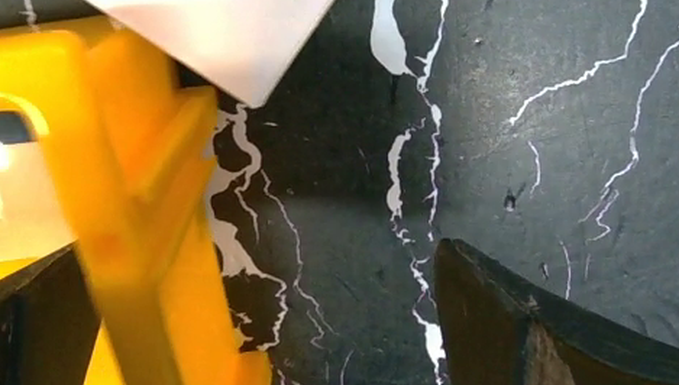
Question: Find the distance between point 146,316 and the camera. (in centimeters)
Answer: 11.6 centimeters

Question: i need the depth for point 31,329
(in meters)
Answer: 0.103 meters

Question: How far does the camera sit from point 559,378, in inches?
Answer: 3.3 inches

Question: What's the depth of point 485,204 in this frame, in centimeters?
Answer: 18.2 centimeters

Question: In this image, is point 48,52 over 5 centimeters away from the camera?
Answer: Yes

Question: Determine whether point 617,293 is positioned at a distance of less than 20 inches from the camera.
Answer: Yes

